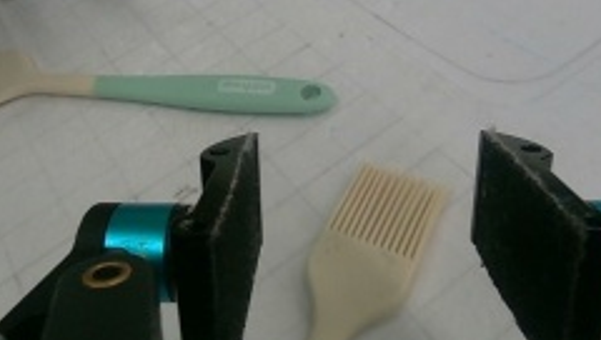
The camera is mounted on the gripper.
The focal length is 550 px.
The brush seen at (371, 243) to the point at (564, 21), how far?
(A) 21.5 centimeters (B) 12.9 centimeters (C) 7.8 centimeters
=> B
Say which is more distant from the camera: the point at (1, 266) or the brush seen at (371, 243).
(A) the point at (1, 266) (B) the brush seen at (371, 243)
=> A
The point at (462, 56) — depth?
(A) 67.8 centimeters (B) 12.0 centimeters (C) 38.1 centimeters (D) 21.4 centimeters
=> D
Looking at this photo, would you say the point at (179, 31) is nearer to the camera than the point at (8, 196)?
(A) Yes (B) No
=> B
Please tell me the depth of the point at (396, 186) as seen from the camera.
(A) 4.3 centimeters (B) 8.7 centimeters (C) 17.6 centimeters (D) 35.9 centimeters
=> C
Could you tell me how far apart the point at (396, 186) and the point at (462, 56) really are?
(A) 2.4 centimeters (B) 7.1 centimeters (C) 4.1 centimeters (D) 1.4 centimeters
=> B
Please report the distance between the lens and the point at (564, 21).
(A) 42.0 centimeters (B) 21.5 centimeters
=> B
